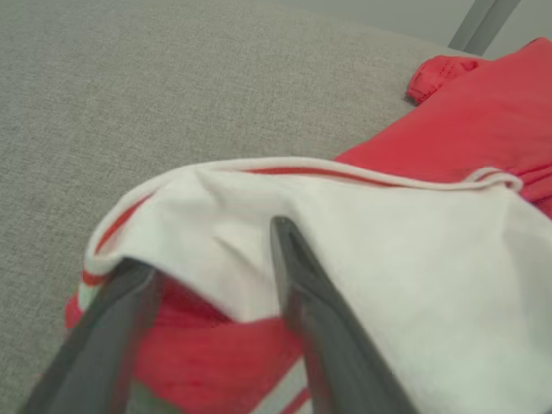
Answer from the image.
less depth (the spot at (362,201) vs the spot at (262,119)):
the spot at (362,201)
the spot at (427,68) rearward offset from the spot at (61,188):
12 cm
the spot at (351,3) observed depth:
64 cm
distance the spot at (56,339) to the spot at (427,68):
27 cm
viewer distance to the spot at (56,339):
10 cm
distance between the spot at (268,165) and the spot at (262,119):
6 cm
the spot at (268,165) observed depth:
14 cm
